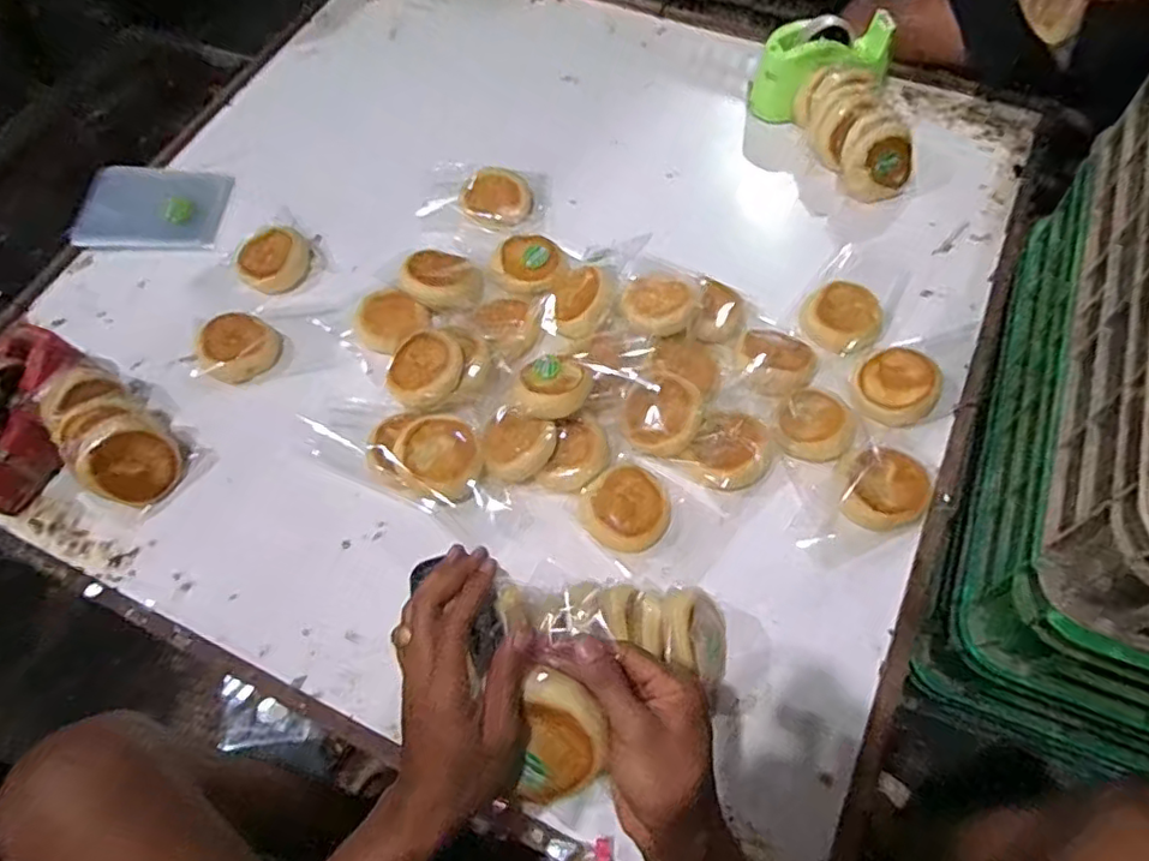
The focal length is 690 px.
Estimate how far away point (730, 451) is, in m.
0.777
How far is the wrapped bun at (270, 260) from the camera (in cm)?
95.8
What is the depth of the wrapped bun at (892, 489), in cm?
75.6
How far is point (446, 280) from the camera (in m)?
0.892
